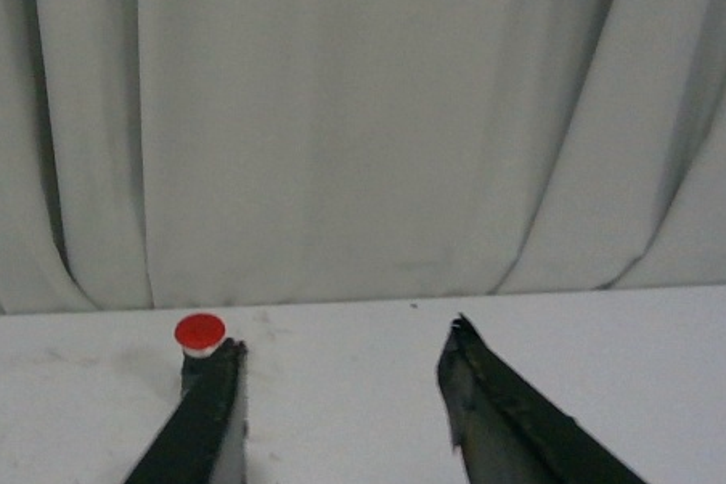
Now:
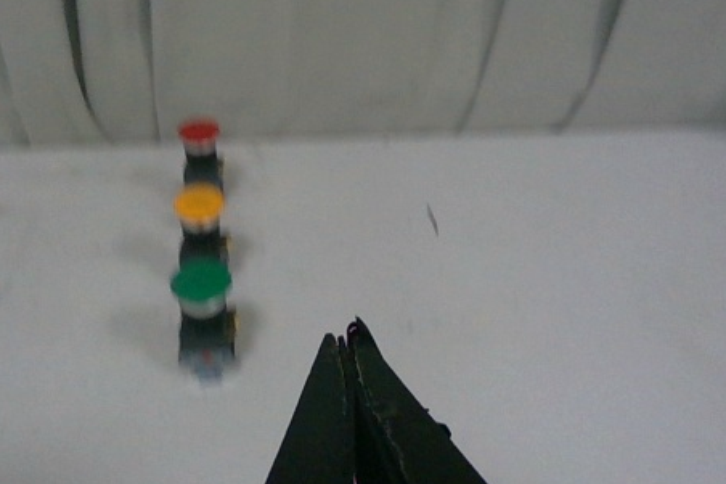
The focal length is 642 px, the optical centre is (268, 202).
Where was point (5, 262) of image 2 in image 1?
out of view
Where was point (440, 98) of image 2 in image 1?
[478, 262]
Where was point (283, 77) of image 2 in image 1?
[297, 245]
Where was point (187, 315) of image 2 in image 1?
out of view
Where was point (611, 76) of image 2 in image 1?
[674, 236]
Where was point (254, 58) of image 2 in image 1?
[263, 226]
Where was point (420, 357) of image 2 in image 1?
out of view
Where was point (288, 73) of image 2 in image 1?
[302, 240]
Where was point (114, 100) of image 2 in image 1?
[101, 270]
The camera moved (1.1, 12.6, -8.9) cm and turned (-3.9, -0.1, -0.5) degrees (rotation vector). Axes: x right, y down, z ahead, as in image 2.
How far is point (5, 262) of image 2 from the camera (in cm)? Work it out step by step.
Match in image 1: out of view, so can't triangulate
Depth ≈ 53.5 cm
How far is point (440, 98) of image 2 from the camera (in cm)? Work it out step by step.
Match in image 1: (478, 262)
Lens distortion: small
Without the rotation = (478, 262) rotated by (3.9, 0.1, 0.5) degrees = (478, 220)
Disparity in y = 220 − 98 = 122 px
Pixels from centre = 220 − 202 = 18 px
Depth = (focal length × move down − pixels from centre × move ahead) ÷ disparity = (642 × 12.6 − 18 × (-8.9)) ÷ 122 = (8089.2 − (-160.2)) ÷ 122 = 8249.4 ÷ 122 = 67.6 cm
